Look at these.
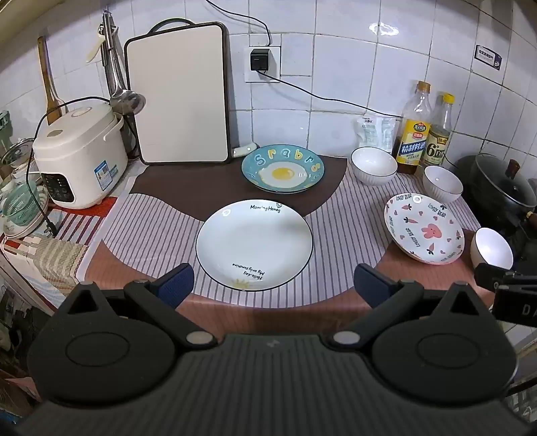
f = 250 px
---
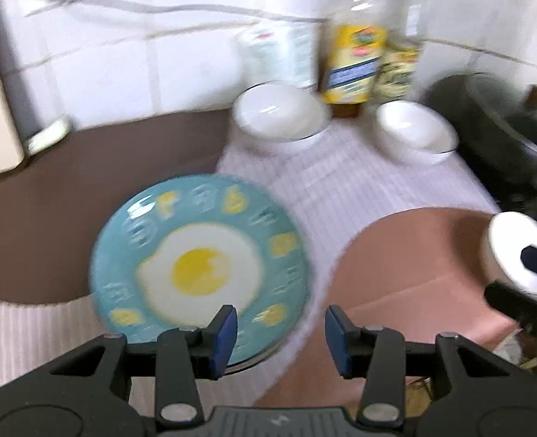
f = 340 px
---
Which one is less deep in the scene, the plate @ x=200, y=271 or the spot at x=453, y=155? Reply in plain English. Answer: the plate @ x=200, y=271
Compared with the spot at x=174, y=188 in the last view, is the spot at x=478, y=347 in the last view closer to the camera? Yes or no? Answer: yes
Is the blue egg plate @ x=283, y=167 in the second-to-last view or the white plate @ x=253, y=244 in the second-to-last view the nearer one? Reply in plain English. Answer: the white plate
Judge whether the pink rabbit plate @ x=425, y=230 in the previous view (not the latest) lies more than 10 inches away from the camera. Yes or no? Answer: yes
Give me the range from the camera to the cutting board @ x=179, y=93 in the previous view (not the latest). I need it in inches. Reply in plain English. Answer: About 21.6 inches from the camera.
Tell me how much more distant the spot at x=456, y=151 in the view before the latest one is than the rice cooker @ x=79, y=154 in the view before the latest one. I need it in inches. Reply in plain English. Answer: About 8.2 inches further away.
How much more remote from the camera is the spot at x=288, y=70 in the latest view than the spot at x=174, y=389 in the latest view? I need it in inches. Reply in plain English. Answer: Depth difference is 15.8 inches.
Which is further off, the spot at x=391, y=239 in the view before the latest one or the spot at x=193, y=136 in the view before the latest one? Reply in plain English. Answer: That would be the spot at x=193, y=136 in the view before the latest one.
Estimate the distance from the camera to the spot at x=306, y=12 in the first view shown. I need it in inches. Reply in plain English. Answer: The spot at x=306, y=12 in the first view shown sits about 17.0 inches away.
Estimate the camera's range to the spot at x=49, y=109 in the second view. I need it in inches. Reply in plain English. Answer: Estimated at 16.9 inches.
